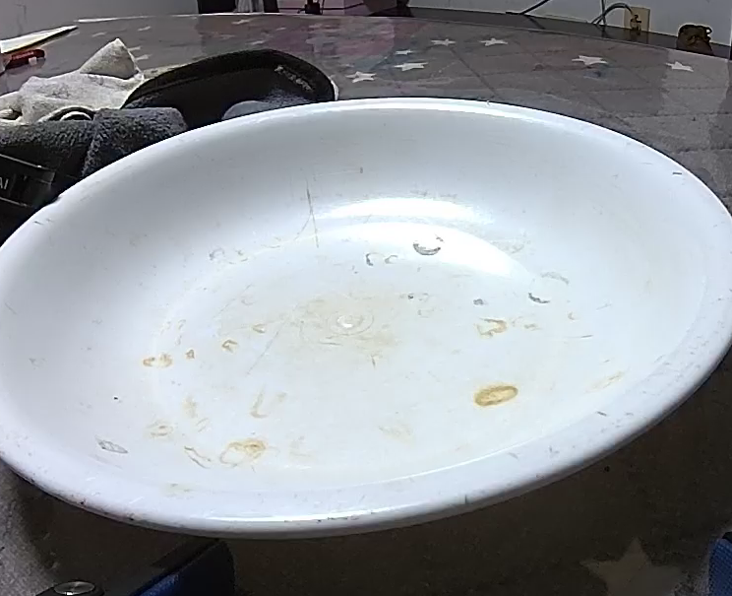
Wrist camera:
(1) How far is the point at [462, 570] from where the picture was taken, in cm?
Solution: That's 15.2 centimetres.
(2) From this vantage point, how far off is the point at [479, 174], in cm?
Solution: Roughly 28.5 centimetres.
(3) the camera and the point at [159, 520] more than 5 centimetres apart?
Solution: yes
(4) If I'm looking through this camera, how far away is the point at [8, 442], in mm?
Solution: 139 millimetres.
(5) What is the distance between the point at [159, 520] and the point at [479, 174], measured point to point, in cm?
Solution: Approximately 20.3 centimetres.
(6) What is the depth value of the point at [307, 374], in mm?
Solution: 212 millimetres, roughly.
